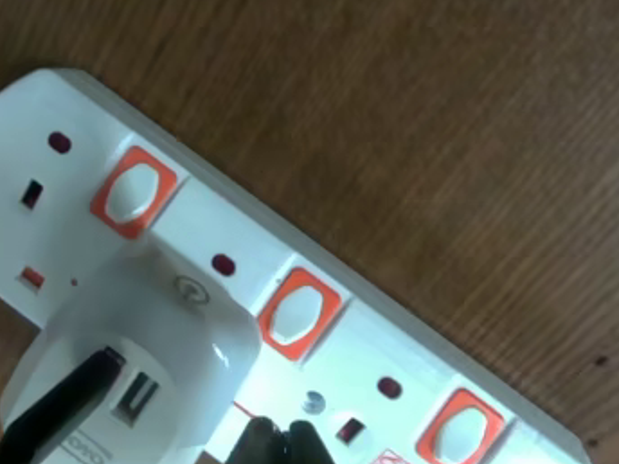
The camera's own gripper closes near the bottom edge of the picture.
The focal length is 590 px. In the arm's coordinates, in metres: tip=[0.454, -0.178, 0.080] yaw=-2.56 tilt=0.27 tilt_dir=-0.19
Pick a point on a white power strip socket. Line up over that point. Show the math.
White power strip socket: at (65, 182)
Where the gripper would land: (333, 312)
Error right in the picture ~ -0.073 m
Error up in the picture ~ 0.033 m
Picture right, in the arm's axes = (cos(yaw), sin(yaw)) = (cos(-2.56), sin(-2.56)) = (-0.836, -0.549)
Picture up, in the arm's axes = (-sin(yaw), cos(yaw)) = (0.549, -0.836)
Move = error right * picture right + error up * picture up = -0.073 * (-0.836, -0.549) + 0.033 * (0.549, -0.836) = (0.079, 0.012) m
Goal = tip + move = (0.454, -0.178) + (0.079, 0.012) = (0.533, -0.166) m
Length of the move = sqrt(0.079**2 + 0.012**2) = 0.080 m
Lined up to begin with (within 0.02 m)? 0.080 >= 0.02, so no
